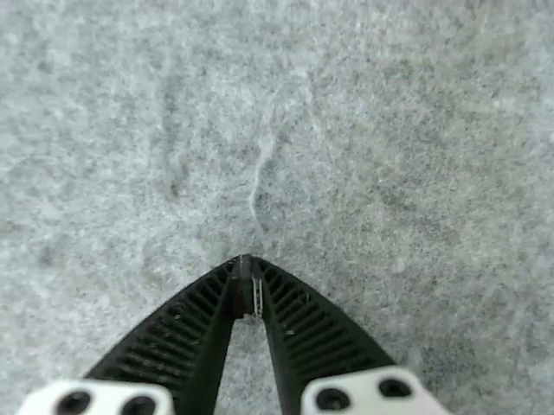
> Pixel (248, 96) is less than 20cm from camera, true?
yes
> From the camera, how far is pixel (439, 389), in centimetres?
13.4cm
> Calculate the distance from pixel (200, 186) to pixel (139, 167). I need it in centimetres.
2.1cm
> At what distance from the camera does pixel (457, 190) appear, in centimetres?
12.9cm
